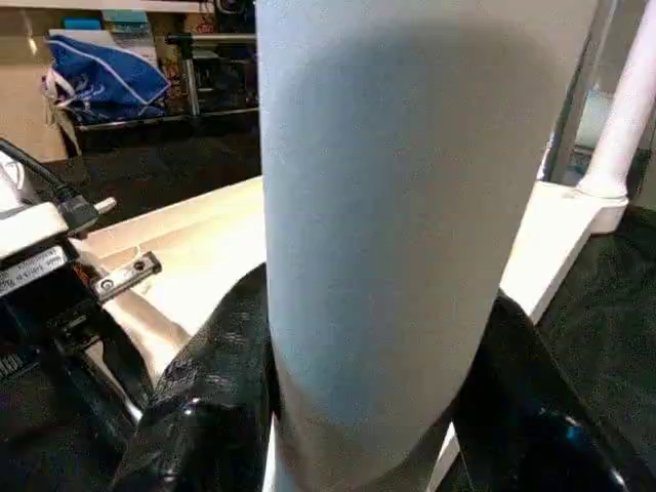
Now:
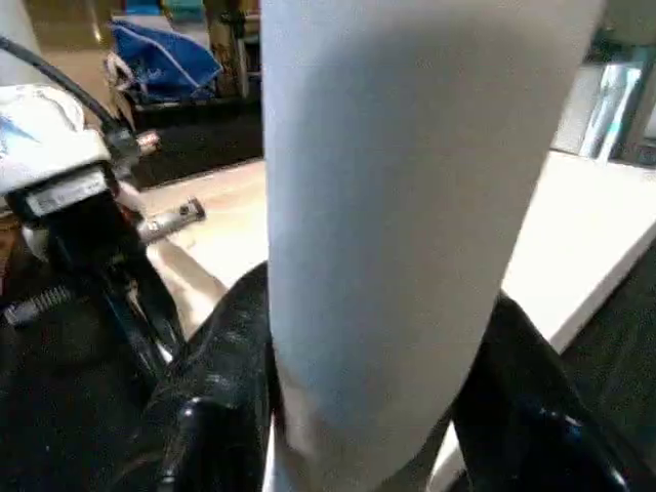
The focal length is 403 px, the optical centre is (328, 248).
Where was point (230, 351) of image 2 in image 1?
on the gripper
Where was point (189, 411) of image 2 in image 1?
on the gripper
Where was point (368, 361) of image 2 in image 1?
moved
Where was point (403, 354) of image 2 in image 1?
moved
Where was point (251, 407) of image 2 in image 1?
on the gripper
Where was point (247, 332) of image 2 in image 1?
on the gripper
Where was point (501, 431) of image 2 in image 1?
on the gripper
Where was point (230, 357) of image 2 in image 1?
on the gripper
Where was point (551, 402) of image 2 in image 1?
on the gripper
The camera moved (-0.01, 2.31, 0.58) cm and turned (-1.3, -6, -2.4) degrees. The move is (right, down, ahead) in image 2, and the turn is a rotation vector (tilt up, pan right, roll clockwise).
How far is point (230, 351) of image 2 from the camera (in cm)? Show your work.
Match in image 1: it moves with the camera, so can't triangulate
Estimated depth ~ 6.5 cm
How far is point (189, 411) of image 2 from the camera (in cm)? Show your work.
Match in image 1: it moves with the camera, so can't triangulate
Estimated depth ~ 5.4 cm
